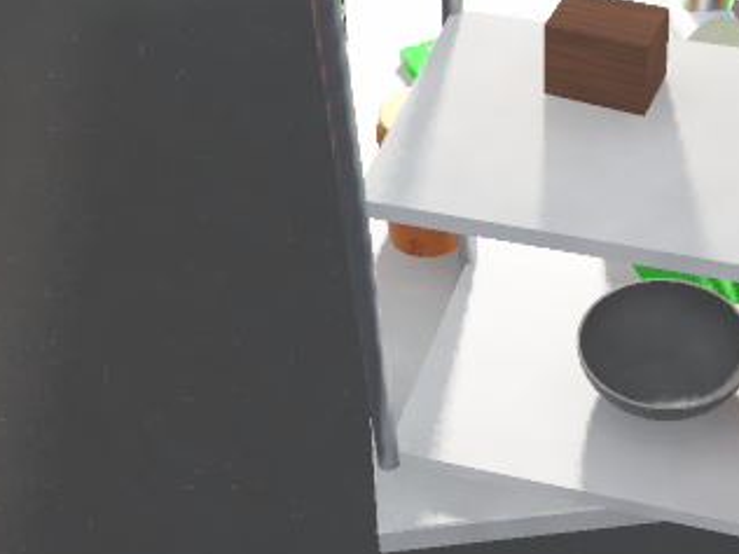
Input: the depth at the block seen at (606, 50), in m?
Output: 0.987
Input: depth of the spot at (328, 347)
Report lengths in m.
Output: 2.519
Input: I wonder if the spot at (468, 435) is further away from the camera than the spot at (648, 68). (Y/N)
Output: Y
Input: what is distance of the spot at (106, 356) to the camera
Report lengths in m.
Output: 2.553
Input: Please determine whether the spot at (634, 529) is closer to the camera than the spot at (473, 61). (Y/N)
Output: N
Input: How far off is the spot at (709, 344) from whoever took this picture, in m?
Output: 1.198
